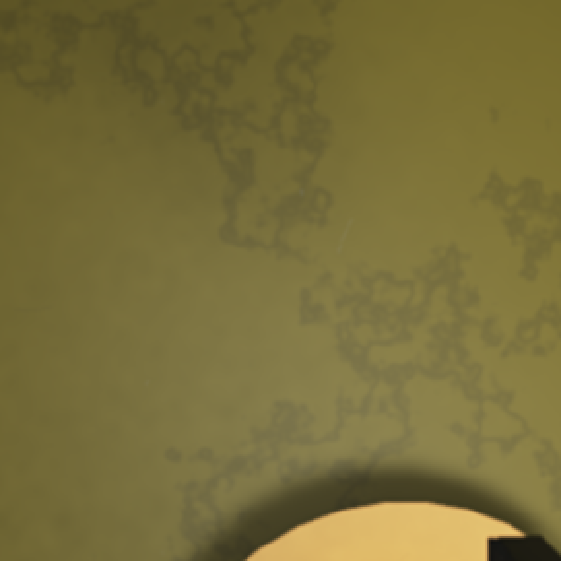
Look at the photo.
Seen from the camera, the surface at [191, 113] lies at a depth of 24.7 cm.
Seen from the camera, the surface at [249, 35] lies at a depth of 24.7 cm.
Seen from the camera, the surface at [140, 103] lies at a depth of 24.5 cm.
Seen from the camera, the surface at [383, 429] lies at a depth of 26.2 cm.
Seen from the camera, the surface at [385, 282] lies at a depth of 25.8 cm.
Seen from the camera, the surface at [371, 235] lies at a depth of 25.6 cm.
